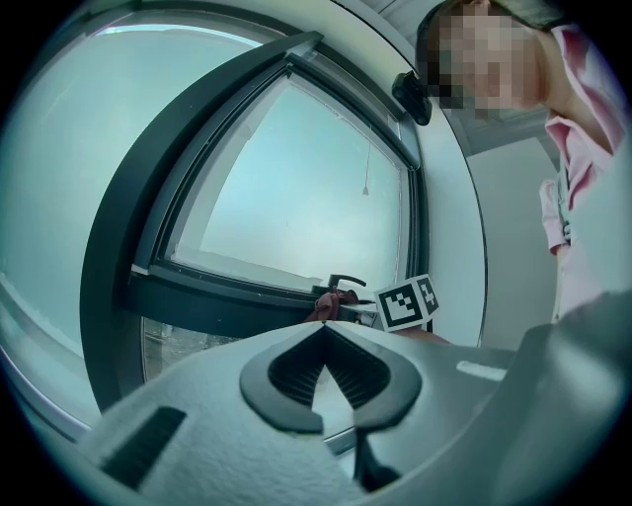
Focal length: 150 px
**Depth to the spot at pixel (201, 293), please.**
roughly 21.0 centimetres

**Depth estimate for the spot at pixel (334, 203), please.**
roughly 46.7 centimetres

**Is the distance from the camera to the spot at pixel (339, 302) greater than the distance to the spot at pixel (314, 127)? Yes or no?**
no

